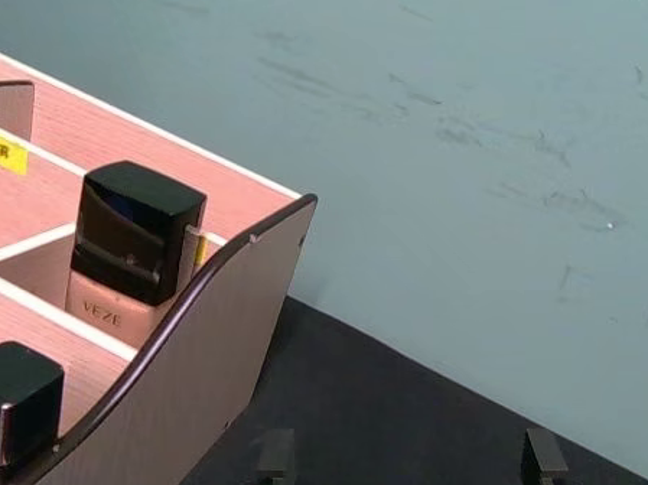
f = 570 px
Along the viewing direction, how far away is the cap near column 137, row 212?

0.198 meters

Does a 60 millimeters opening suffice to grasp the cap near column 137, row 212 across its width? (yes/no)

yes

